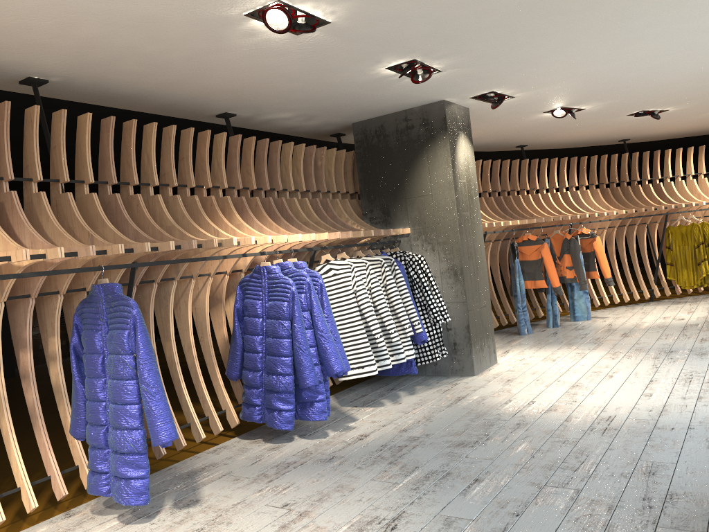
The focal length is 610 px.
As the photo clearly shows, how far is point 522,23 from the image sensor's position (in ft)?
13.7

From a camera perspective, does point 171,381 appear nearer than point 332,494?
No

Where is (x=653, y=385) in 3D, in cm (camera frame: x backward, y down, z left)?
(-504, 107, -246)

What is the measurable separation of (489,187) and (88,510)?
23.0ft

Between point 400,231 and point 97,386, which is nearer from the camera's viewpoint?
point 97,386

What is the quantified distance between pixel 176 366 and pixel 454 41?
125 inches

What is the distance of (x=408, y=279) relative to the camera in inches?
238

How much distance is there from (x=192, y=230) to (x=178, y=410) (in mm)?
2296

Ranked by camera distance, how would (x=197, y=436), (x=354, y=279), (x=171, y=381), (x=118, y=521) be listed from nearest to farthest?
(x=118, y=521) < (x=197, y=436) < (x=354, y=279) < (x=171, y=381)

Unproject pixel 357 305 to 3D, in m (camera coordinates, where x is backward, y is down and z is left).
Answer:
(-5.19, 0.43, -0.03)

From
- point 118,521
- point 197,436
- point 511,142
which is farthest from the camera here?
point 511,142

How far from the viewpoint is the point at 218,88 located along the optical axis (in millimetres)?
4884

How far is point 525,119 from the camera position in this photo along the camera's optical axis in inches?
302

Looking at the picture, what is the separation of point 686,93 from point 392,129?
3.58 metres

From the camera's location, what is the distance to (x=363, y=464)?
3.93m

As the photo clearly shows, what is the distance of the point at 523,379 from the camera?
5768 millimetres

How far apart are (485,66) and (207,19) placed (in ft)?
8.29

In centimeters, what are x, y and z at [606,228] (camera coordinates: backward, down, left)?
(-997, -44, -409)

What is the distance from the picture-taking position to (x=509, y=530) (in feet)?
9.29

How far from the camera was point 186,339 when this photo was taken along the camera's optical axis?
487 centimetres

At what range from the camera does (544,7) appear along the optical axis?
392cm

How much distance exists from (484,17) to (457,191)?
2379 millimetres

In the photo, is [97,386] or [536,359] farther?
[536,359]
